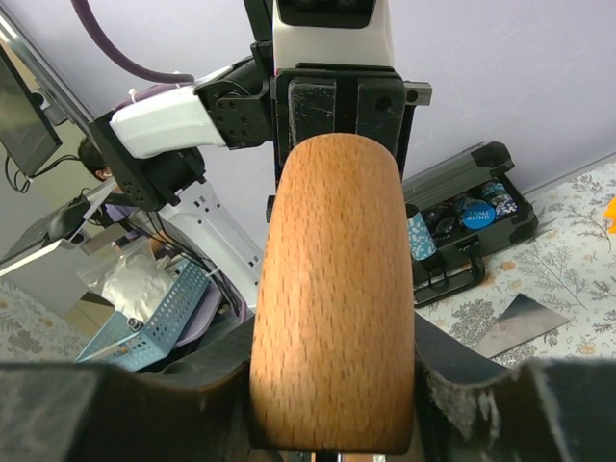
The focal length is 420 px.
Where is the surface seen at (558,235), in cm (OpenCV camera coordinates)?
(37.3, 0.6, 59.0)

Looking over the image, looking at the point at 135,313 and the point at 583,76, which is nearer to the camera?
the point at 583,76

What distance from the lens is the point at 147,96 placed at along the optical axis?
47.7cm

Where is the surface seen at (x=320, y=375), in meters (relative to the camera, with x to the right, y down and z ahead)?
(0.002, 0.024, 0.070)

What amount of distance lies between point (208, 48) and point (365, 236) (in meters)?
0.754

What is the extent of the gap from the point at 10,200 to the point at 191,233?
5.702 ft

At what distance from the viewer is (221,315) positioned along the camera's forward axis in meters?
0.990

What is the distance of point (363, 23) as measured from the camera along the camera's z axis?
0.192 meters

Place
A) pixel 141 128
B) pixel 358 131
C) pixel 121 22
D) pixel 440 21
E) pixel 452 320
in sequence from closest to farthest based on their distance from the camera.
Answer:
pixel 358 131, pixel 141 128, pixel 452 320, pixel 440 21, pixel 121 22

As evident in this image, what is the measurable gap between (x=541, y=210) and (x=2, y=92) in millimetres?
915

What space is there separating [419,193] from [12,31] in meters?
0.736

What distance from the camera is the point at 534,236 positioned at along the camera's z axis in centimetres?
61.7

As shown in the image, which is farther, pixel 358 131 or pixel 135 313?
pixel 135 313

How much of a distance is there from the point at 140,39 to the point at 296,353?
0.816 metres

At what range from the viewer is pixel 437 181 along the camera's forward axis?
613mm

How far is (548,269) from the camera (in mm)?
549

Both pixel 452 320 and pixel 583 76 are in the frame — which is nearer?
pixel 452 320

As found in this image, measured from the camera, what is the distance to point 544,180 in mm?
787

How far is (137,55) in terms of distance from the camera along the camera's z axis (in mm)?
761

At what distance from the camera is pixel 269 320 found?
0.258 feet

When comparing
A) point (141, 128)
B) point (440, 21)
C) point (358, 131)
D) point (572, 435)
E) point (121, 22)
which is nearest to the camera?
point (572, 435)

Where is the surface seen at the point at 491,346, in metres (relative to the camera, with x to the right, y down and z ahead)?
(0.229, 0.145, 0.500)

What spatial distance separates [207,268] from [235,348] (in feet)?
2.938
